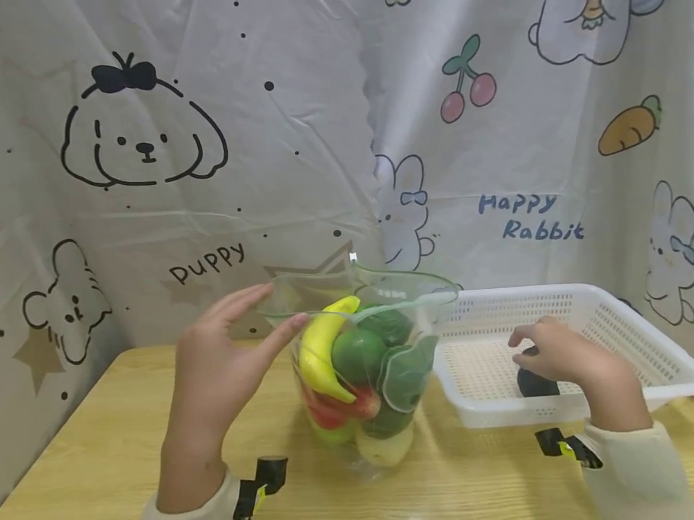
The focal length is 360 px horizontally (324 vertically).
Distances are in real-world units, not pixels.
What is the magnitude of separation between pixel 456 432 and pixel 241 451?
0.297 metres

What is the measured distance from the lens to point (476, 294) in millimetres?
665

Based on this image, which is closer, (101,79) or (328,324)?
(328,324)

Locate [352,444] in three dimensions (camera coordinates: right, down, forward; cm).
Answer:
(0.8, 26.8, 47.1)

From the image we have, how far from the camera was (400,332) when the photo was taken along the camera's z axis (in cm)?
44.0

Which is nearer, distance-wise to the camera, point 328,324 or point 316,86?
point 328,324

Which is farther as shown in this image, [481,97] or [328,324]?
[481,97]

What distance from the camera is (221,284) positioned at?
2.147ft

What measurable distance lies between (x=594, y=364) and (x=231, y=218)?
1.744 feet

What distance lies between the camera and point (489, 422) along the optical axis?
49.1cm

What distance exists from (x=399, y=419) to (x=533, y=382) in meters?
0.255

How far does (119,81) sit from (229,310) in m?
0.426

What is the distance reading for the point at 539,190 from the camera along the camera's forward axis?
0.643 meters

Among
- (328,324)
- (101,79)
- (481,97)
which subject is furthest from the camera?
(481,97)

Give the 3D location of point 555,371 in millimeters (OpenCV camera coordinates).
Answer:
(216, 128, 364)

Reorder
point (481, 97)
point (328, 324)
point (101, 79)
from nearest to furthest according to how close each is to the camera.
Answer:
point (328, 324) < point (101, 79) < point (481, 97)

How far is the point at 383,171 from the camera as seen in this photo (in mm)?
583

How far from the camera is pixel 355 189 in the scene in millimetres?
590

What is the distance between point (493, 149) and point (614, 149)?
0.215 m

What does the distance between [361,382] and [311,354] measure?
6.3 centimetres

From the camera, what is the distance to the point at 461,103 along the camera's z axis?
1.854 feet

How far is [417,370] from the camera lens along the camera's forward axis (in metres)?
0.391

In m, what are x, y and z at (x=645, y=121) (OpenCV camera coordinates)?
(0.503, -0.259, 0.586)
